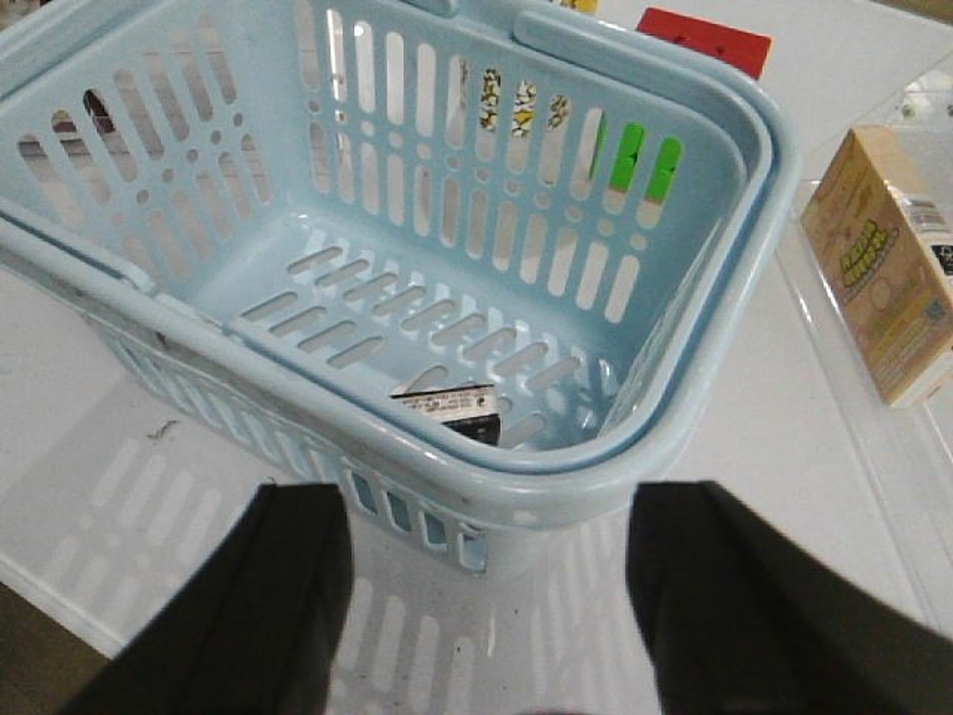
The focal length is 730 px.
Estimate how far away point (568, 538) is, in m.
0.388
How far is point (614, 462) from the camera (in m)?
0.207
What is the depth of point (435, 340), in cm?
45.2
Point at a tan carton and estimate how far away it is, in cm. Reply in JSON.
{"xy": [882, 239], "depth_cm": 43.4}
